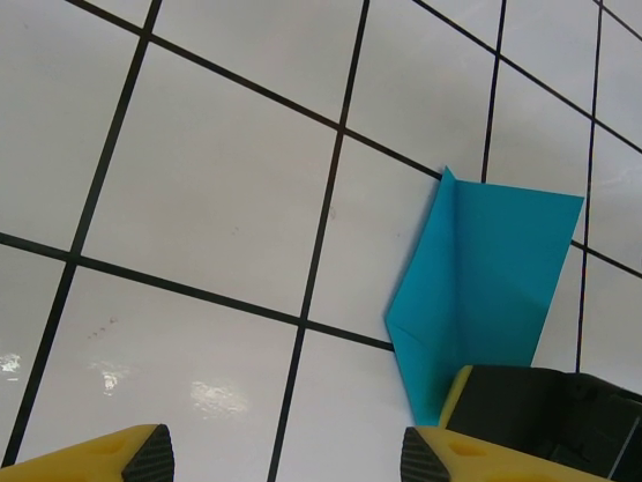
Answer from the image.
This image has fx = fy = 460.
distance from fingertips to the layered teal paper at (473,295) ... 19.1 centimetres
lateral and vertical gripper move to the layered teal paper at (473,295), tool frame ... 10.4 centimetres to the right and 4.7 centimetres down
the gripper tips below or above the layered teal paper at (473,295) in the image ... below
